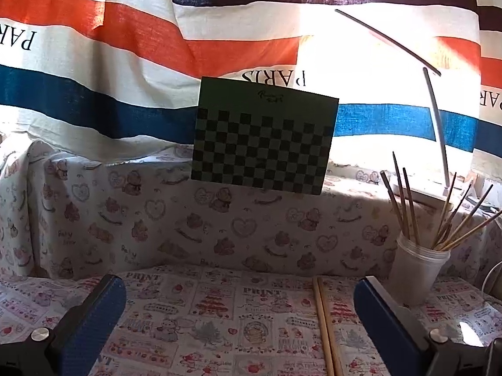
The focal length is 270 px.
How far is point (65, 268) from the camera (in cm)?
37.7
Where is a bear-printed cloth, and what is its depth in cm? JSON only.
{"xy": [152, 222], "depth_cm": 37.7}
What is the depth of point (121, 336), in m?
0.244
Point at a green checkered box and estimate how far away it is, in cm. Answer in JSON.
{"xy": [262, 143], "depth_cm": 32.5}
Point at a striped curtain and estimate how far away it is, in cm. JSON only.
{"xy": [87, 17], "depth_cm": 28.9}
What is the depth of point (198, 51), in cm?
35.3
